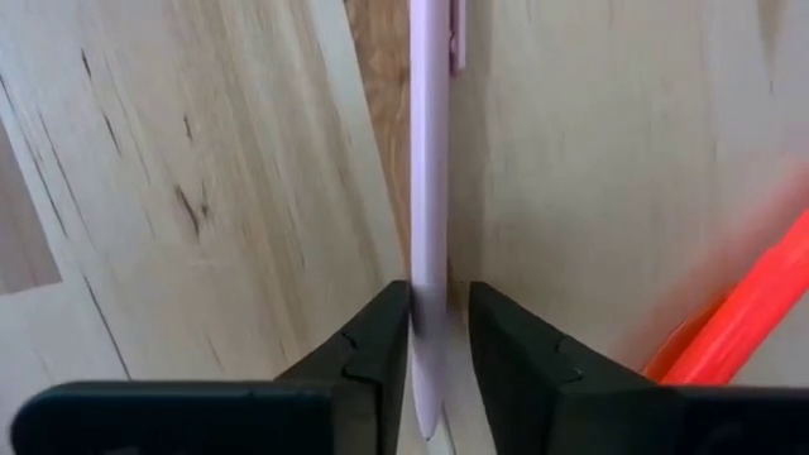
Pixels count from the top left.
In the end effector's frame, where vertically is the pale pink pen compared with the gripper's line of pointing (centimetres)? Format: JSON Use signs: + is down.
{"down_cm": -3.1}
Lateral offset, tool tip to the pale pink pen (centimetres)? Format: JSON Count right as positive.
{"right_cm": -0.5}
